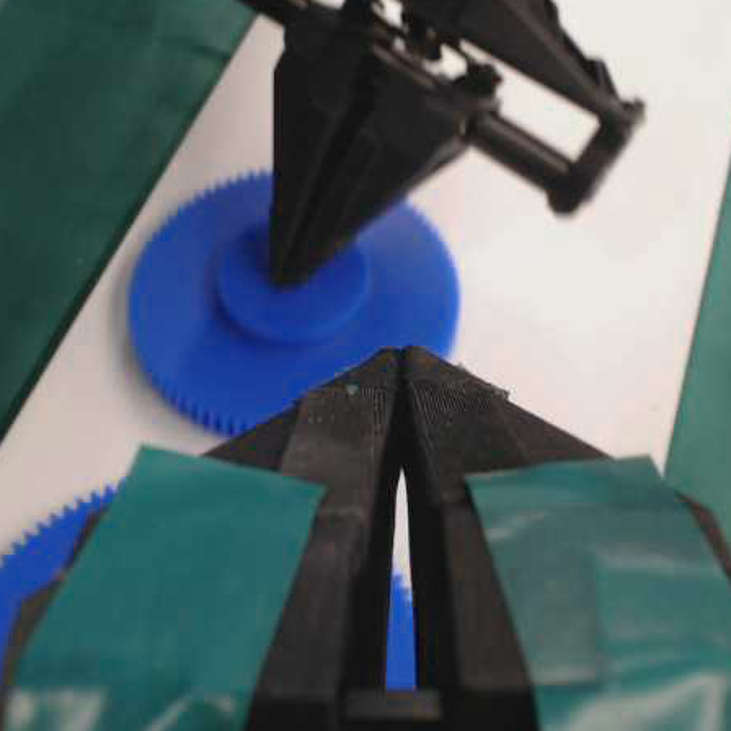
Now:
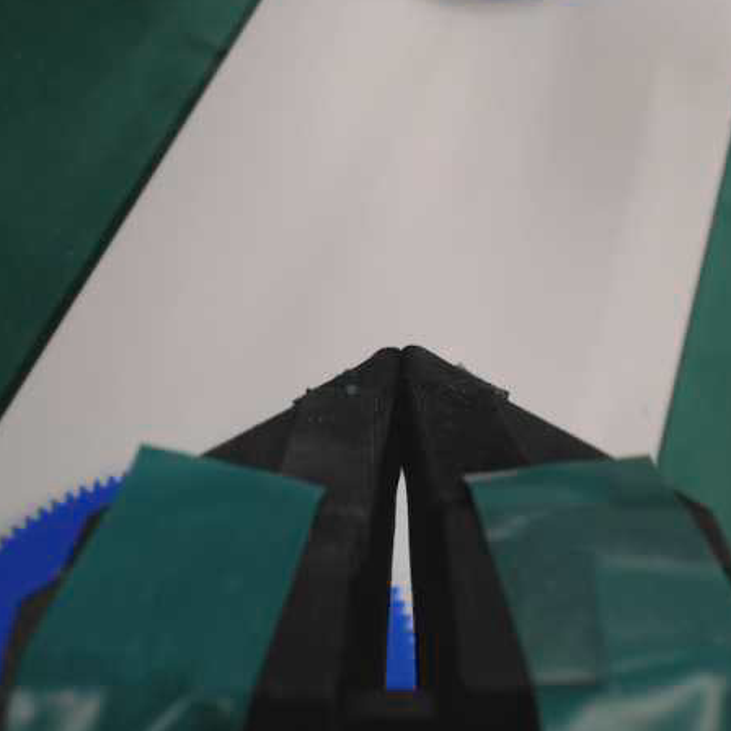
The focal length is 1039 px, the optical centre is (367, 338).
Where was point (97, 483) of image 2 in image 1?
[107, 487]
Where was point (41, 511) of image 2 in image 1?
[53, 516]
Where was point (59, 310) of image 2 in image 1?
[69, 315]
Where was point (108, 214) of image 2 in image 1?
[117, 218]
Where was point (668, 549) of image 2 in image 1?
on the gripper
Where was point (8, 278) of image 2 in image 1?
[18, 283]
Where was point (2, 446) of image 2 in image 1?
[14, 451]
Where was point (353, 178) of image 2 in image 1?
hidden
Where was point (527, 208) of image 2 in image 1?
[535, 209]
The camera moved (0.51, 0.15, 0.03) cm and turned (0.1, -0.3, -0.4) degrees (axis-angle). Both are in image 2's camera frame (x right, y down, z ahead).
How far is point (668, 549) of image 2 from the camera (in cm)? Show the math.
Same point in image 1: it moves with the camera, so can't triangulate
Depth by eye: about 7.8 cm
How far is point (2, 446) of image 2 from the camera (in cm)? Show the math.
Same point in image 1: (14, 451)
Lens distortion: small
Without the rotation = (14, 451) rotated by (-0.1, 0.3, 0.4) degrees = (19, 450)
Parallax in x = 19 - 2 = 17 px
Pixels from centre = 19 - 367 = -348 px
Depth = (focal length * move right - pixels from centre * move ahead) / parallax = (1039 * 0.51 - (-348) * 0.03) / 17 = (529.89 - (-10.44)) / 17 = 540.33 / 17 = 31.8 cm
